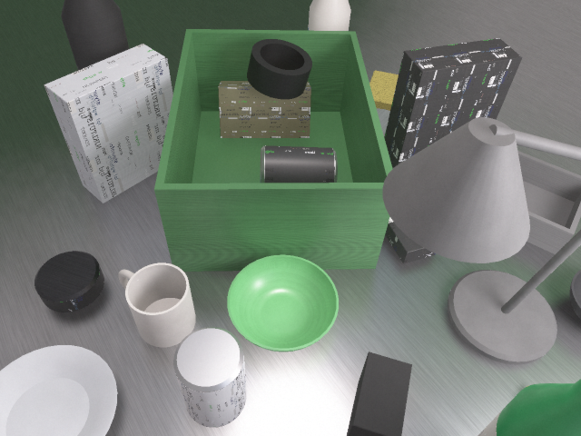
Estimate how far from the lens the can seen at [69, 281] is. 662 mm
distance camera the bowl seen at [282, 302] 687 mm
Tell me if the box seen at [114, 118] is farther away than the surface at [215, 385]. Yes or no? yes
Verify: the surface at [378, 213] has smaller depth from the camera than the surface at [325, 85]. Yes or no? yes
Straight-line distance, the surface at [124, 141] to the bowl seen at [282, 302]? 355 mm
